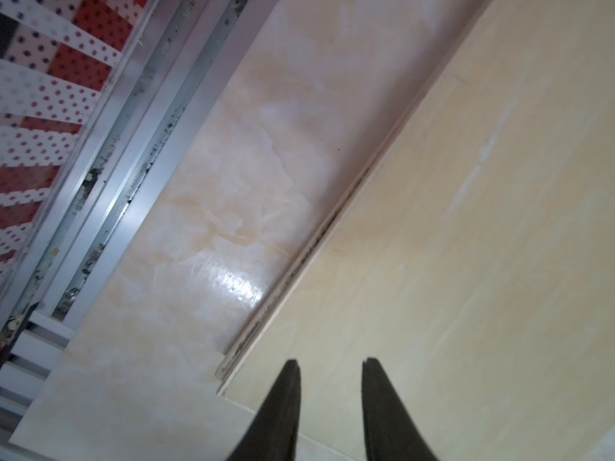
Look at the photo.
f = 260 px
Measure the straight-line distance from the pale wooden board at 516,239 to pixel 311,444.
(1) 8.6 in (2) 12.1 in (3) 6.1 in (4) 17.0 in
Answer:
1
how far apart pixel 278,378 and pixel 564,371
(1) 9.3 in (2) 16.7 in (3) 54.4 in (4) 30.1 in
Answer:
1
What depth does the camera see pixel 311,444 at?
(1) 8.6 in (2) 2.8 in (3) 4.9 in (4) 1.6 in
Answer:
1
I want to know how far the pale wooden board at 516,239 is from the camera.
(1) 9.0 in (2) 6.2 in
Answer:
2
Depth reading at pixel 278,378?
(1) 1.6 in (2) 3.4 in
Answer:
2
